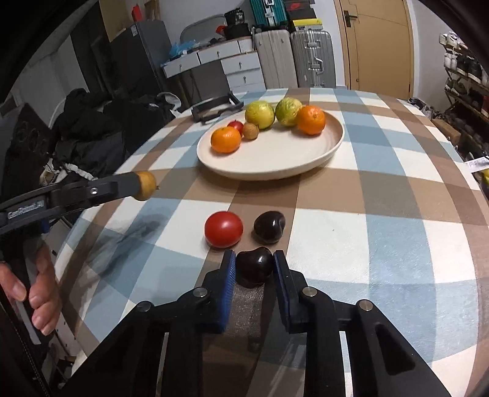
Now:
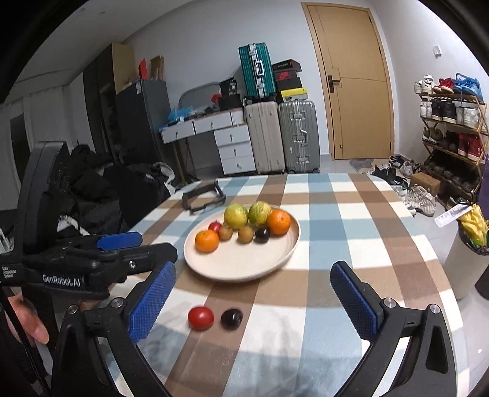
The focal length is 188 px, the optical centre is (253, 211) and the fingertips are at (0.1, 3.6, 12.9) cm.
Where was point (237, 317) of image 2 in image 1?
[279, 223]
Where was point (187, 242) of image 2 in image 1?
[201, 143]
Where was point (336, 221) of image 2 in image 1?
[375, 129]
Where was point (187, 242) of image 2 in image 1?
[201, 142]
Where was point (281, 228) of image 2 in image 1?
[314, 126]
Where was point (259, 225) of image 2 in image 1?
[288, 123]
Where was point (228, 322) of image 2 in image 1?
[264, 234]
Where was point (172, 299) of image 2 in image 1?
[182, 214]
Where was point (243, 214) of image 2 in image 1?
[269, 109]
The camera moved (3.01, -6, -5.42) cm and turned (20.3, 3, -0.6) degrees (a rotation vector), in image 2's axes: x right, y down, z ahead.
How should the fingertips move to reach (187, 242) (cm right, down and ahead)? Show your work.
Same point in image 1: (201, 143)
Lens distortion: too large to triangulate
Estimated depth ≈ 31.2 cm
Right of the camera ≈ -11.6 cm
Down from the camera ≈ 5.5 cm
Offset = (right, down, depth) - fingertips = (-11.6, 5.5, 31.2) - (0.1, 3.6, 12.9) = (-11.7, 1.9, 18.3) cm
Between the fingers? no
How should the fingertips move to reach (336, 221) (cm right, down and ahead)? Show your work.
Same point in image 1: (375, 129)
Lens distortion: too large to triangulate
Estimated depth ≈ 33.5 cm
Right of the camera ≈ 15.8 cm
Down from the camera ≈ 2.0 cm
Offset = (right, down, depth) - fingertips = (15.8, 2.0, 33.5) - (0.1, 3.6, 12.9) = (15.7, -1.6, 20.6) cm
Between the fingers? no
